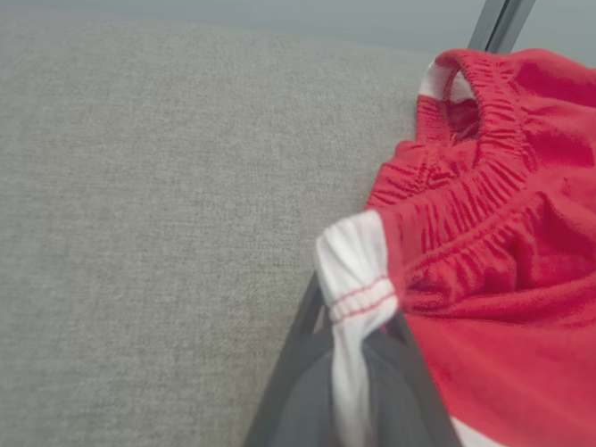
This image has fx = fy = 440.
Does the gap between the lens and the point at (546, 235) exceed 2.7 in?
yes

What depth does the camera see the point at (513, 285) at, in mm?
122 mm or so.

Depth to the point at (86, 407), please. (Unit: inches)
The camera is 4.2 in from the point at (86, 407).

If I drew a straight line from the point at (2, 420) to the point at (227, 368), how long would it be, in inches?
Roughly 1.9 in in a straight line.

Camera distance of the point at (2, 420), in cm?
Looks like 10.5 cm.

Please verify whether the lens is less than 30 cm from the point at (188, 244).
yes

